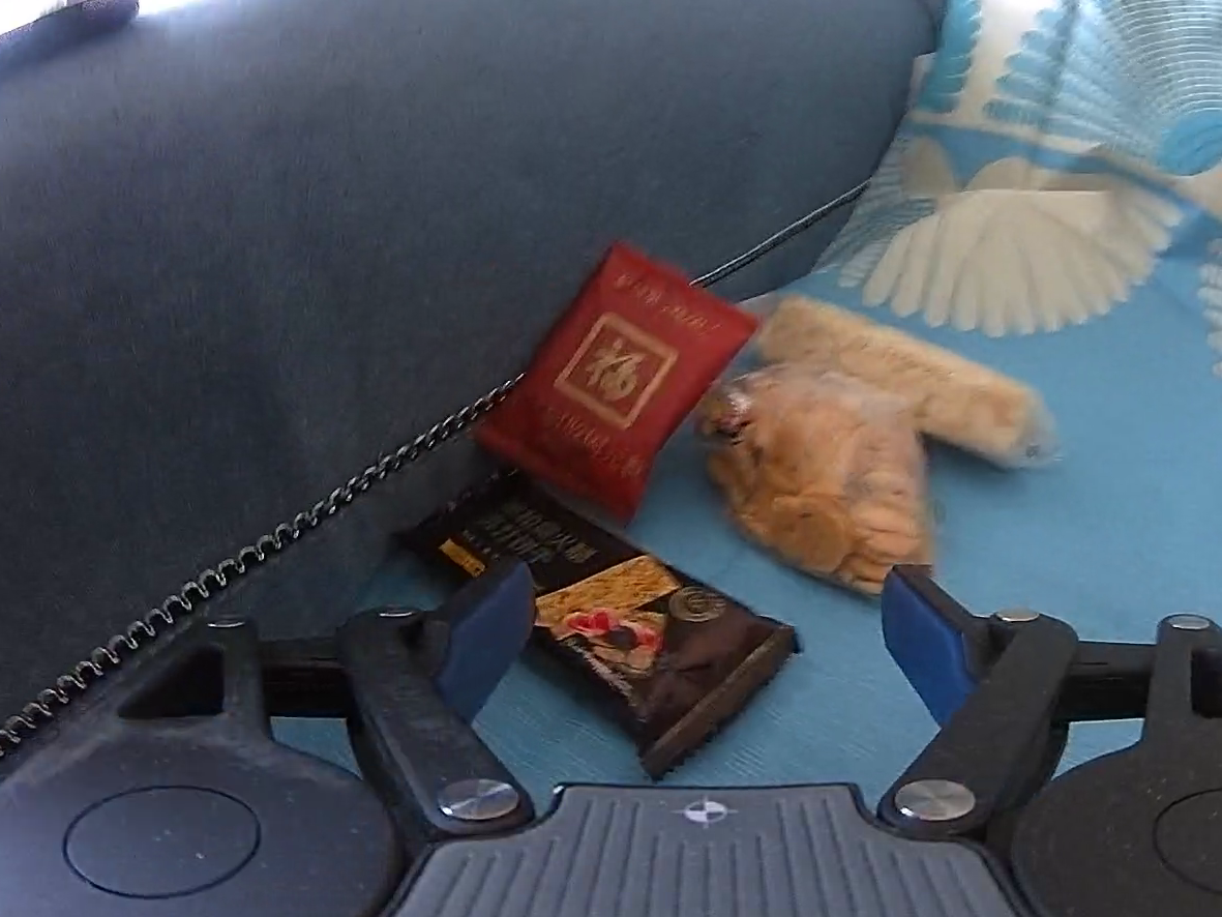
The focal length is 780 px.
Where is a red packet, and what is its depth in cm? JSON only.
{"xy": [618, 379], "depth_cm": 23.9}
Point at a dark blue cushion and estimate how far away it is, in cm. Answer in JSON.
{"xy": [302, 198], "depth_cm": 16.3}
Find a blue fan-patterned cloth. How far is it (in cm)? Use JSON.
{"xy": [1078, 529], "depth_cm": 25.6}
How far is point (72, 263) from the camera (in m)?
0.121
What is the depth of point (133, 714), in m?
0.061
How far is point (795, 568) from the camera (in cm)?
23.7
